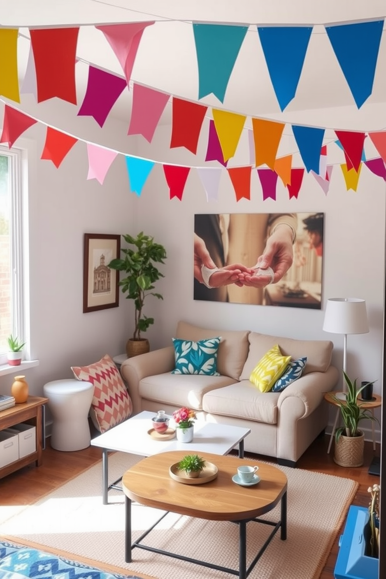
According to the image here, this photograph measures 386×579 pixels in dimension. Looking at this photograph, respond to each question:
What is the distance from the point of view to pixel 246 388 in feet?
13.9

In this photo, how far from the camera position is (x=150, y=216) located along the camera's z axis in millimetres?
5359

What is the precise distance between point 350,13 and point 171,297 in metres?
3.21

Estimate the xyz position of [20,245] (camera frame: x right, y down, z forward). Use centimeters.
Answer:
(-128, -32, 409)

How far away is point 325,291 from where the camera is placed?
15.1 ft

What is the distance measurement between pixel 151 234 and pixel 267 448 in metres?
2.38

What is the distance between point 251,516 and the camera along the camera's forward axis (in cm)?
244

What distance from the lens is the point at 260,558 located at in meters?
2.80

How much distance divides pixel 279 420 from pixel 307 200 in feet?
6.11

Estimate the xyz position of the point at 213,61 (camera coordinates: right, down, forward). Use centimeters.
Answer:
(7, -75, 180)

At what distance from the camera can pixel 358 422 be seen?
427 centimetres

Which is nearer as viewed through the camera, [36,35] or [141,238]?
[36,35]

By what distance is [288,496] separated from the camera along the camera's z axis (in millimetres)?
3449

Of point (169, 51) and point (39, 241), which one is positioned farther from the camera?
point (39, 241)

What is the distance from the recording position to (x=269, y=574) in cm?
265

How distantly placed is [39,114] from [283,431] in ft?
9.50

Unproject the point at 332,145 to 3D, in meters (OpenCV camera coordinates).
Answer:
(1.10, -1.14, 4.36)

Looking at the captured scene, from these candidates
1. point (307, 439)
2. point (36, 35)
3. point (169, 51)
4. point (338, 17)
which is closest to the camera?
point (36, 35)

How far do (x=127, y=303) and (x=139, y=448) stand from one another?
93.2 inches

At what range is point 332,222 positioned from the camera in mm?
4531

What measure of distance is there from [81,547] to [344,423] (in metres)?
2.46

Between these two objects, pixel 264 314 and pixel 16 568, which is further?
pixel 264 314

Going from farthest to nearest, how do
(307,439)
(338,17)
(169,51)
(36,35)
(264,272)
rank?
(264,272) > (307,439) > (169,51) > (338,17) > (36,35)
